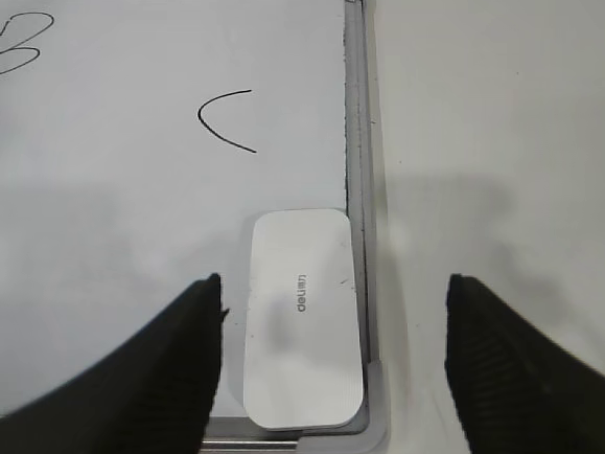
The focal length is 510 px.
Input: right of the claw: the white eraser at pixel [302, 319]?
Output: No
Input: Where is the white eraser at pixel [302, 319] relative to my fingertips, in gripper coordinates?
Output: Left 0.014 metres, down 0.100 metres, forward 0.129 metres
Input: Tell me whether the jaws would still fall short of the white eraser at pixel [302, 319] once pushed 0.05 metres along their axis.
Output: Yes
